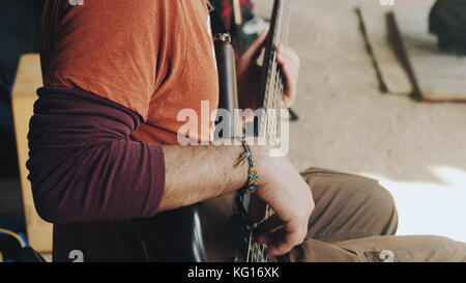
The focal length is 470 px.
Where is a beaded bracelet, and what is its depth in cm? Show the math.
Location: (252, 167)
Opposite edges: (243, 137), (253, 193)
Apparent span = √((253 - 243)² + (193 - 137)²) = 57 px
Real span ≈ 7.1 cm
Depth = focal length × real span / apparent span = 470 × 7.1 / 57 = 58.5 cm
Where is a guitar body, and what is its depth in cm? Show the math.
Location: (192, 233)
Opposite edges: (141, 239), (233, 228)
Apparent span = √((233 - 141)² + (239 - 228)²) = 93 px
Real span ≈ 11.9 cm
Depth = focal length × real span / apparent span = 470 × 11.9 / 93 = 60.1 cm
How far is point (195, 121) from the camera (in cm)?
64.8
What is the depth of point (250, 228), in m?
0.683
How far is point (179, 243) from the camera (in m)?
0.579
